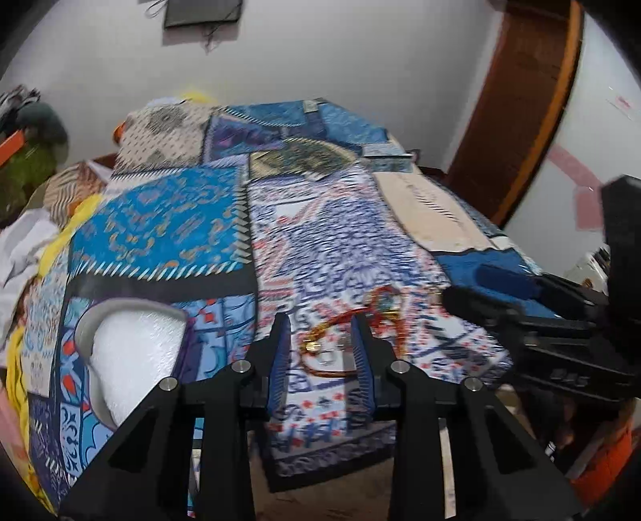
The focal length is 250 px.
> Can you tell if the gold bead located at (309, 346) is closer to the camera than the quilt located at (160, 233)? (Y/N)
Y
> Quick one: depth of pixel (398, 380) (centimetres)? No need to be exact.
The depth is 7 centimetres.
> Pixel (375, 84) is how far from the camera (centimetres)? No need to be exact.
Maybe 129 centimetres.
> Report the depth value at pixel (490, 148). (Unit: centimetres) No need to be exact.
146 centimetres.
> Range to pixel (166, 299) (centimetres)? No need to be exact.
Roughly 18 centimetres.
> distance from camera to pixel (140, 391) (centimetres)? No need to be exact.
I'd say 10 centimetres.
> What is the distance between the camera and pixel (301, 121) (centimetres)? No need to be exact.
It's roughly 67 centimetres from the lens.
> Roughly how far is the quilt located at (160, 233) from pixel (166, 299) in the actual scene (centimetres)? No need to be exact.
The distance is about 9 centimetres.
